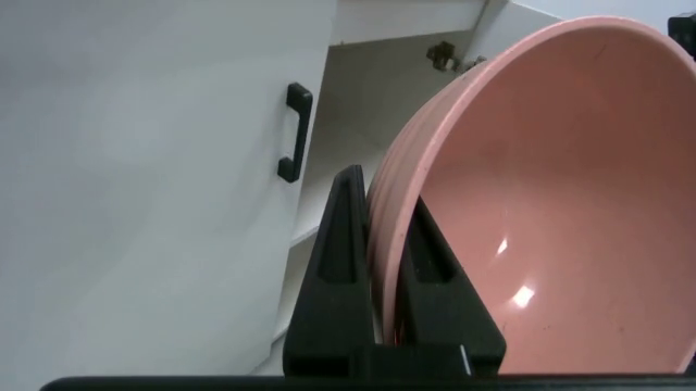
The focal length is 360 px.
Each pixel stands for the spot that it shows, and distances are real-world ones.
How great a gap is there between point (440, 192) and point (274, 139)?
233 mm

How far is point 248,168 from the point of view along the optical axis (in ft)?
1.129

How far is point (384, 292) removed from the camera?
0.262 ft

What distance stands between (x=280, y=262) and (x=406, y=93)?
0.425 metres

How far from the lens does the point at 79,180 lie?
22.9 cm

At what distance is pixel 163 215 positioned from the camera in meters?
0.298

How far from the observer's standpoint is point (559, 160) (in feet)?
0.506

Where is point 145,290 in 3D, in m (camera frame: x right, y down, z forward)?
(-0.189, 0.085, 0.332)

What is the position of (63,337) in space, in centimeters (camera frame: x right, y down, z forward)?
(-23.3, 11.4, 29.0)

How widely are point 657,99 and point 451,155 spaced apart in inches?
2.78

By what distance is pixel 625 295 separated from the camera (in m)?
0.150

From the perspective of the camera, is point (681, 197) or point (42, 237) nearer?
point (681, 197)

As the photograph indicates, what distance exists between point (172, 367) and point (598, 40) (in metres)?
0.517

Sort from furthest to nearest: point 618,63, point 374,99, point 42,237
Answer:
point 374,99
point 42,237
point 618,63

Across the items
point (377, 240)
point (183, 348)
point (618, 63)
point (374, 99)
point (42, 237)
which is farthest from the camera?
point (374, 99)

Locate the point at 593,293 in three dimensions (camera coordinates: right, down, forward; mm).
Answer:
(111, 42, 156)

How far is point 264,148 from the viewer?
13.55 inches

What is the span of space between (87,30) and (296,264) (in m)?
0.681

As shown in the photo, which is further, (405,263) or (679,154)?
(679,154)

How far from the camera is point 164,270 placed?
338 mm

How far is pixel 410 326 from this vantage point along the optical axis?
0.070m

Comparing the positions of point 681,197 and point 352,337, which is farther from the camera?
point 681,197

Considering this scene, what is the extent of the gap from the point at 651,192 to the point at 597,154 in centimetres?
2.5
